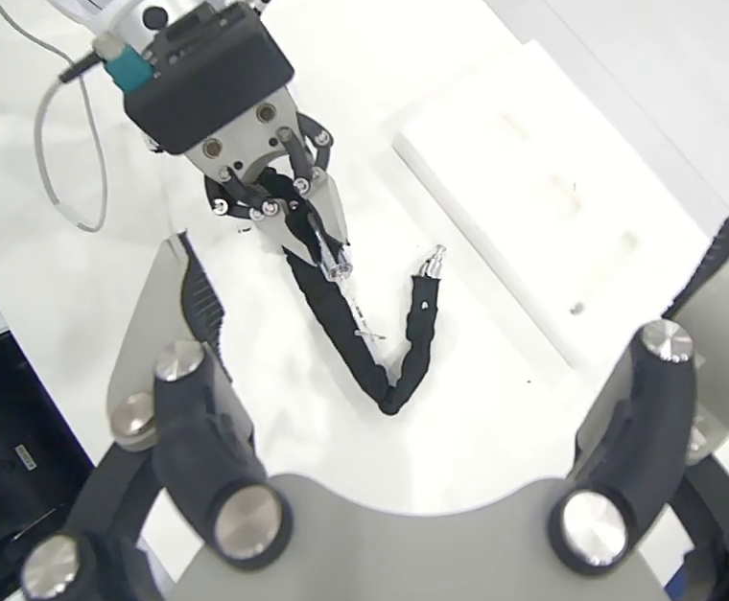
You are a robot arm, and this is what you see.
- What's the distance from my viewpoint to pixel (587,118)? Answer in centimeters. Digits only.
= 45.5
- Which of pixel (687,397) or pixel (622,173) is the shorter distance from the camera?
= pixel (687,397)
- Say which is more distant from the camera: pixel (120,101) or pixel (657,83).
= pixel (657,83)
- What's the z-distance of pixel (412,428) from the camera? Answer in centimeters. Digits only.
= 46.1
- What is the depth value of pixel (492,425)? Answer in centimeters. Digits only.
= 46.5
